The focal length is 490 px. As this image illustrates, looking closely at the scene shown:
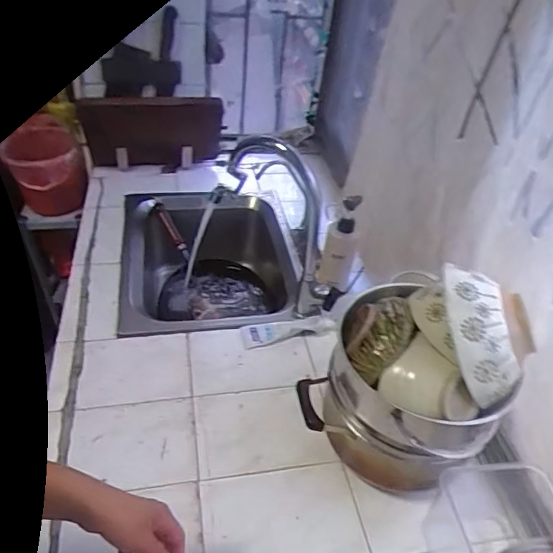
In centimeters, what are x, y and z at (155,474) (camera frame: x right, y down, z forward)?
(-18.0, 29.4, 73.4)

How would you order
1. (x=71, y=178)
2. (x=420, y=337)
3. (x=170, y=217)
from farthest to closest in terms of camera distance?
1. (x=71, y=178)
2. (x=170, y=217)
3. (x=420, y=337)

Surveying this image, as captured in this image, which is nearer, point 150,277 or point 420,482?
point 420,482

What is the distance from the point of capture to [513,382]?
0.617 metres

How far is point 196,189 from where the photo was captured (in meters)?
1.261

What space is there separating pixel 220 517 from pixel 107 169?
96.6 centimetres

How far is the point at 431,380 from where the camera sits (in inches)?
23.93

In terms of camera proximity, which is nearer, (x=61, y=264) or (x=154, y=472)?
(x=154, y=472)

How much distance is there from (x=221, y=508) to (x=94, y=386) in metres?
0.306

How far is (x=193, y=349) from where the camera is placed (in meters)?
0.897

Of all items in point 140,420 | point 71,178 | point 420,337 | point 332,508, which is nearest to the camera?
point 420,337

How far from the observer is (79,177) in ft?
4.460

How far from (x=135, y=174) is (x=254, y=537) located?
95.7cm

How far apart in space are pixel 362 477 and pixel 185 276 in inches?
24.93

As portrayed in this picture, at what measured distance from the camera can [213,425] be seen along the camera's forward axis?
79.0 cm

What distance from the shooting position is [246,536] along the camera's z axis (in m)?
0.669

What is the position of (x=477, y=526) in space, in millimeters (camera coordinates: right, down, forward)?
(284, 354, 699)

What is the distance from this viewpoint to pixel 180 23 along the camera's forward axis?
3.742 feet

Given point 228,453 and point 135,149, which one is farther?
point 135,149

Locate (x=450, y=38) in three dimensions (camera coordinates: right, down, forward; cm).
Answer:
(24.9, -34.2, 70.9)

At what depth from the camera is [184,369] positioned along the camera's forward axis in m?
0.862

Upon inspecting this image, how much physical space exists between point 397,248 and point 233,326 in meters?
0.343

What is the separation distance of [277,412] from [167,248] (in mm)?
597
